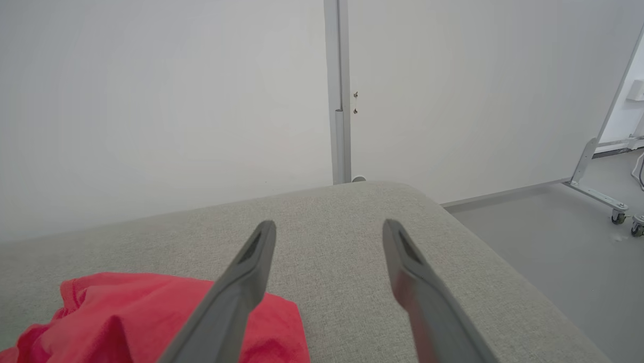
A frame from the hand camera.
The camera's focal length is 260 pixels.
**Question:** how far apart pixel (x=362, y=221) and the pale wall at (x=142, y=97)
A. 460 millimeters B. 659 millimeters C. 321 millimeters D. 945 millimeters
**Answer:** A

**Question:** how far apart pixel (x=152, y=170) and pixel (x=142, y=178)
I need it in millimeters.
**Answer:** 29 millimeters

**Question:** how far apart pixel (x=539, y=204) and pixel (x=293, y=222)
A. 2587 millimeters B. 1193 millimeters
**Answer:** B

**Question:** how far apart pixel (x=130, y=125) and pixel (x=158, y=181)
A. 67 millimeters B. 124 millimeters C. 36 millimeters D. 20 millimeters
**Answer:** B

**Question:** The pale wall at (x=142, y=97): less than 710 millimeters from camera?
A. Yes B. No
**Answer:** A

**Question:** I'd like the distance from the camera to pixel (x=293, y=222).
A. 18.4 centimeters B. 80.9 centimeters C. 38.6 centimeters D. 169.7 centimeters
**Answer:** C

